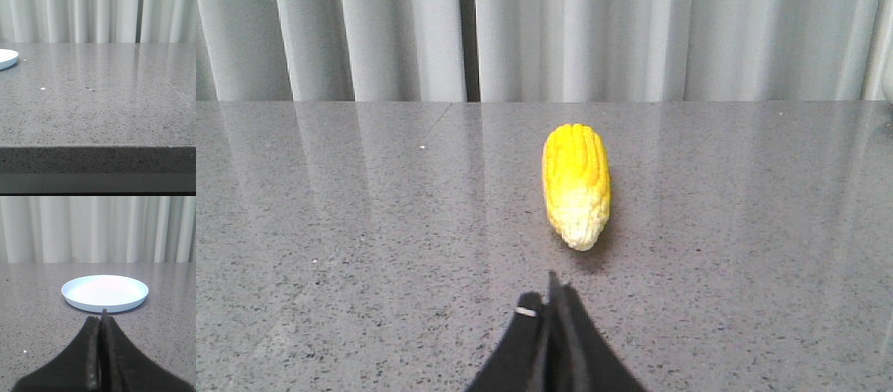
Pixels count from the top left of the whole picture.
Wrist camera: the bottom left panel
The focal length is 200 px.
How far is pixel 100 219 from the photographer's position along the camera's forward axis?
0.695 m

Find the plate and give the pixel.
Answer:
(105,292)

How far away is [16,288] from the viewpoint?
0.498 m

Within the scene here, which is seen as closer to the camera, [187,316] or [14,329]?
[14,329]

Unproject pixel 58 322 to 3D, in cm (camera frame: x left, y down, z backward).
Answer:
(6.6, 4.8, -33.8)

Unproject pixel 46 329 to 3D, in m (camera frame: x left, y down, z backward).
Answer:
(0.081, 0.056, -0.318)

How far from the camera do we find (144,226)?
0.717 meters

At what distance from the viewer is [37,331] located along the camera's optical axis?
0.316 metres

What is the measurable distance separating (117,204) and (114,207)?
15 mm

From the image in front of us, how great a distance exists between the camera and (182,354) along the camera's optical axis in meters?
0.260

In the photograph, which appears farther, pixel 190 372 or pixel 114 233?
pixel 114 233

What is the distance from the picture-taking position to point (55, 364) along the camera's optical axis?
0.070 metres

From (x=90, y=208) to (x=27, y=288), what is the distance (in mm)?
369

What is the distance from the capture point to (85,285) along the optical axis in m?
0.491

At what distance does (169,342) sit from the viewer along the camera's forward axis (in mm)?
283

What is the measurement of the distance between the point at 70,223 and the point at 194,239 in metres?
0.471

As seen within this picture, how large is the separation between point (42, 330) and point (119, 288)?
0.227 meters

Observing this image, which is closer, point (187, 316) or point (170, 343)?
point (170, 343)
